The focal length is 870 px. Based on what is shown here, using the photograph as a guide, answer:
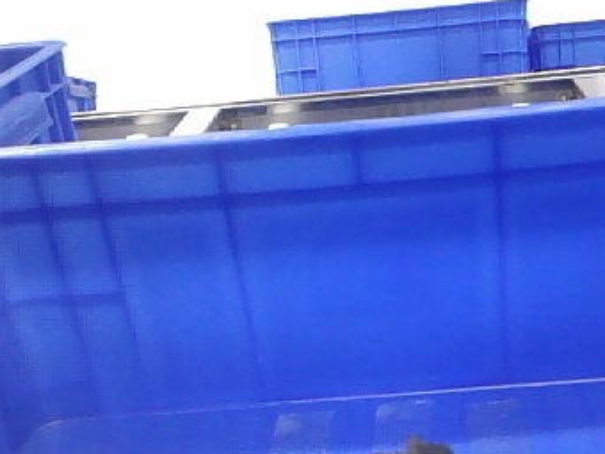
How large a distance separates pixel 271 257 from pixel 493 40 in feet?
3.630

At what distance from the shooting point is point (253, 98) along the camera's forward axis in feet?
3.856

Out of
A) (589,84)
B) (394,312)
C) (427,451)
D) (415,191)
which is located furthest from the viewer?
(589,84)

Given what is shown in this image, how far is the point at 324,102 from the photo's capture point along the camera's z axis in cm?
112.5

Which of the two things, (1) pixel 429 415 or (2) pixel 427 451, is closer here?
(2) pixel 427 451

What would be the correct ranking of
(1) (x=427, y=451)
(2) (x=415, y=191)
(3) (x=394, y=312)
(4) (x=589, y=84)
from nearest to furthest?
(1) (x=427, y=451) < (2) (x=415, y=191) < (3) (x=394, y=312) < (4) (x=589, y=84)

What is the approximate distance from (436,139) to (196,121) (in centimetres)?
70.1

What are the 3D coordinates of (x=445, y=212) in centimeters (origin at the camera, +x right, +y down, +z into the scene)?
(7.3, -0.7, 44.5)

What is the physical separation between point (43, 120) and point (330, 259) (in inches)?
13.69

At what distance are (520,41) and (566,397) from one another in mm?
1097

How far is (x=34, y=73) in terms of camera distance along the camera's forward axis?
70.9 cm

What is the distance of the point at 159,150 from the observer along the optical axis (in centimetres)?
44.8

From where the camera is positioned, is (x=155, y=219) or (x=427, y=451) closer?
(x=427, y=451)

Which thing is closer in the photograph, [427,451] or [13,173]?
[427,451]

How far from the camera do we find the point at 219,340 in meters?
0.487

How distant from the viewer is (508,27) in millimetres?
1460

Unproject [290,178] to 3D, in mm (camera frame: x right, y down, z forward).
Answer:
(-6, -24, 445)

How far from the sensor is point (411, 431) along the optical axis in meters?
0.461

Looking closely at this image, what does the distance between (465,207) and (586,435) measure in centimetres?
13.3

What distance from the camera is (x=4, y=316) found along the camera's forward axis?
485mm

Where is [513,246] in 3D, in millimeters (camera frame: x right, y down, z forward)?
(110, 10, 448)

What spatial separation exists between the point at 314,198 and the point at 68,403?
19.0cm

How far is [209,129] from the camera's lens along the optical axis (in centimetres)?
106.9
